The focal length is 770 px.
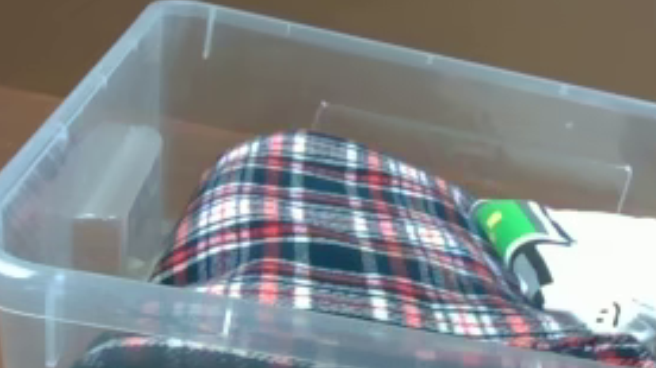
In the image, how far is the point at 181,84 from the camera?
425 millimetres

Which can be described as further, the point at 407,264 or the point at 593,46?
the point at 593,46

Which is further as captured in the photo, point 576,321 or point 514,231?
point 514,231

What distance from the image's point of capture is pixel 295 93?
0.44 metres

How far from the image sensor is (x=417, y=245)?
1.046 feet

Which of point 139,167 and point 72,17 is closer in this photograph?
point 139,167

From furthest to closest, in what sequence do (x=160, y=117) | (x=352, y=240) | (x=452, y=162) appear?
(x=452, y=162), (x=160, y=117), (x=352, y=240)

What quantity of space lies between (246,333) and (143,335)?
0.03 metres

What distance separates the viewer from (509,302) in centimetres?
28.9

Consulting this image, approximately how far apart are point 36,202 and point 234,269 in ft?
0.24

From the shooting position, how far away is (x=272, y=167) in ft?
1.20

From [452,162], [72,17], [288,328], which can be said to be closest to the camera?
[288,328]

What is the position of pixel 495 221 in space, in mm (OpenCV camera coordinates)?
(82, 19, 374)

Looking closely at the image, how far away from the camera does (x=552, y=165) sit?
0.45 metres

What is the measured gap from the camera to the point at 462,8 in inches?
22.94

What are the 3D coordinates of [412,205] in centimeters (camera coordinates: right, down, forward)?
(4.0, 1.1, 36.8)

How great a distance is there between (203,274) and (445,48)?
1.201 feet

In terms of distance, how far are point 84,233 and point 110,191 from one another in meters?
0.03

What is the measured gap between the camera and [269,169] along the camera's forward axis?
362 mm

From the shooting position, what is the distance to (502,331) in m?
0.26

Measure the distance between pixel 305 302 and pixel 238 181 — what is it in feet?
0.35

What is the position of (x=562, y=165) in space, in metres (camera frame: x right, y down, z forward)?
(0.139, -0.011, 0.454)

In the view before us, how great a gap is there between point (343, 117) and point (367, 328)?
0.26m
